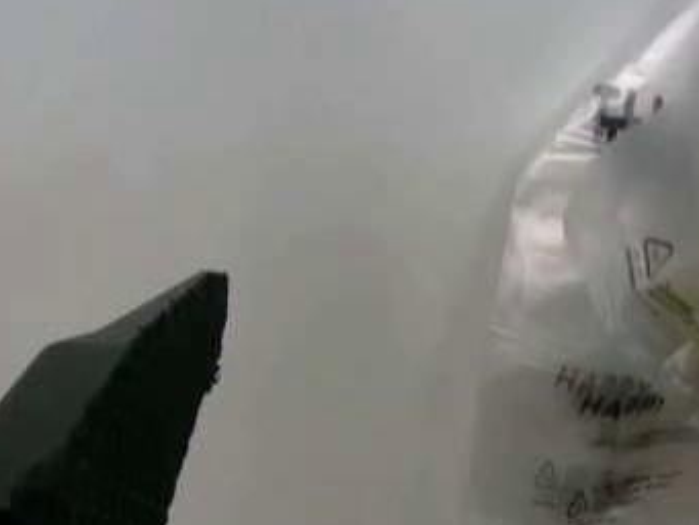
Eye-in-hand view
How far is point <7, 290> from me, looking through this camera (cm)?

52.1 centimetres

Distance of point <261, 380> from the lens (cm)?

51.8 centimetres

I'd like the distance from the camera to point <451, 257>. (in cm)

48.1 centimetres

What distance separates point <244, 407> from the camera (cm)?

52.4 centimetres

